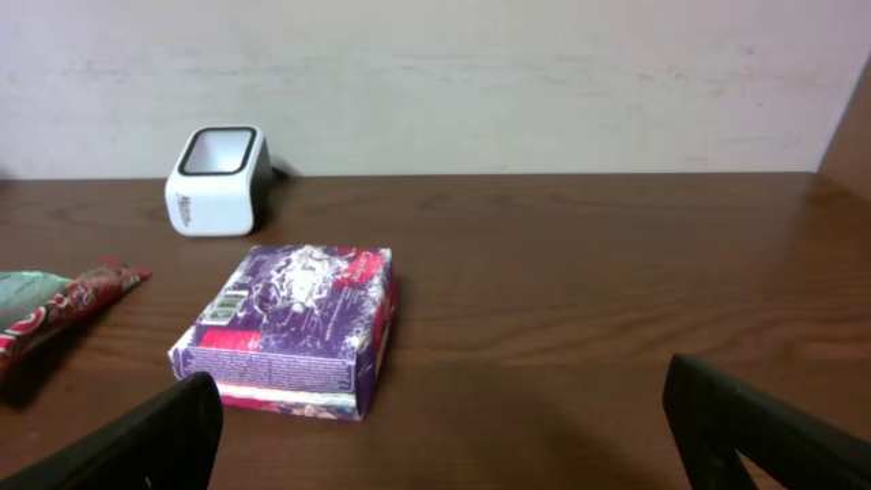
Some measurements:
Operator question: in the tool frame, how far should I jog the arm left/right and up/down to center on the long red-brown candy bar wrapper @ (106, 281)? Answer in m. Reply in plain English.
The sideways and vertical offset from the gripper's axis to the long red-brown candy bar wrapper @ (106, 281) is 0.274 m left and 0.110 m down.
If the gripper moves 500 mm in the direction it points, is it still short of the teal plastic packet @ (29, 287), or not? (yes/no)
No.
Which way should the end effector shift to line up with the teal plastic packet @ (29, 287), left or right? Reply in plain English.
In this image, the teal plastic packet @ (29, 287) sits on the gripper's left.
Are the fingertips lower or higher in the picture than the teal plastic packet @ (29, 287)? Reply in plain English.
The fingertips are lower in the picture.
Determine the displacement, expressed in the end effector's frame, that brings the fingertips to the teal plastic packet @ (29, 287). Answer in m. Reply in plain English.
The fingertips will meet the teal plastic packet @ (29, 287) after a gripper-frame move of 0.320 m left, 0.105 m down and 0.226 m forward.
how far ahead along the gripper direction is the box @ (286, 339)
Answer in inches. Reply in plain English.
The axial distance from the jaws to the box @ (286, 339) is 5.5 in.
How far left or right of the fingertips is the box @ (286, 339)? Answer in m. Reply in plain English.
Lining my fingers up with the box @ (286, 339) takes a sideways move of 0.086 m left.
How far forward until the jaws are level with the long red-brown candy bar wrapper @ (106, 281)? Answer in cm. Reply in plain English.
The forward offset of the long red-brown candy bar wrapper @ (106, 281) from the gripper's fingertips along the tool axis is 24.7 cm.
